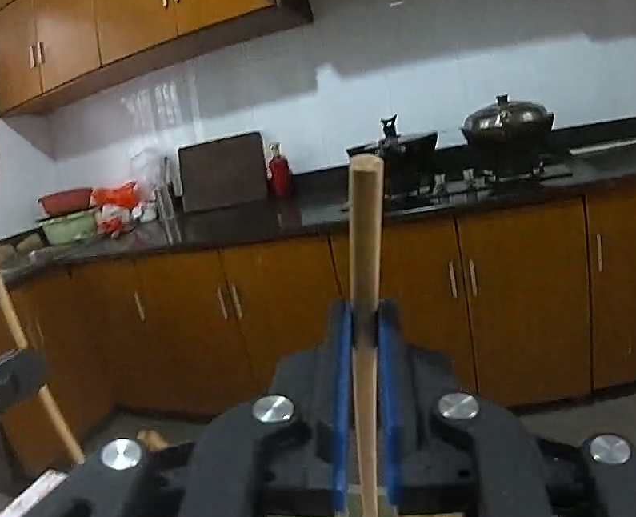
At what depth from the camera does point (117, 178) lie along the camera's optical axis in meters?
2.329

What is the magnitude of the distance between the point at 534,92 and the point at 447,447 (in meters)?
1.877

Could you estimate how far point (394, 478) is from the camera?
0.073 meters

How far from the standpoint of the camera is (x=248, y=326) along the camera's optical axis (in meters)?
1.639

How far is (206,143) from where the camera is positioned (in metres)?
2.065

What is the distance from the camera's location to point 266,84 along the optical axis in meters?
1.962

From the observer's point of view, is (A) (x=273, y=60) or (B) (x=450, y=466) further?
(A) (x=273, y=60)

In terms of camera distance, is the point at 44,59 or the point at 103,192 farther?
the point at 103,192

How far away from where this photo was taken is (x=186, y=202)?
213.6 cm

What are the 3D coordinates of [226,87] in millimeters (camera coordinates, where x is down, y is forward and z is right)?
(-731, 2023, -411)

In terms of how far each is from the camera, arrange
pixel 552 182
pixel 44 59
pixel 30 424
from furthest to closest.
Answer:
pixel 44 59, pixel 30 424, pixel 552 182

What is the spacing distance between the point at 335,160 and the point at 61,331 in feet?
4.334

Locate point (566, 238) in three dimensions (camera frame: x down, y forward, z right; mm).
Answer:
(-41, 1258, 693)

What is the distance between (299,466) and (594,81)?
1948mm

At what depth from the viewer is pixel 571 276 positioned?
128.5cm

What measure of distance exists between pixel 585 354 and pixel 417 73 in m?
1.196

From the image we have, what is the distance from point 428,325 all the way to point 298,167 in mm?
908

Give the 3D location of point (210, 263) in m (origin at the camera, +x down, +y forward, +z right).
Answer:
(0.022, 1.609, -0.358)

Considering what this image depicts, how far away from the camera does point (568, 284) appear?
129.4 centimetres

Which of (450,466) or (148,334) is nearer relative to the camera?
(450,466)

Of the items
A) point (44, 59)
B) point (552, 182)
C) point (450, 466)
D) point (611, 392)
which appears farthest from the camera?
point (44, 59)

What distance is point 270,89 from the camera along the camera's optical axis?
1.964m

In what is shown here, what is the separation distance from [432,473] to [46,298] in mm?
1977
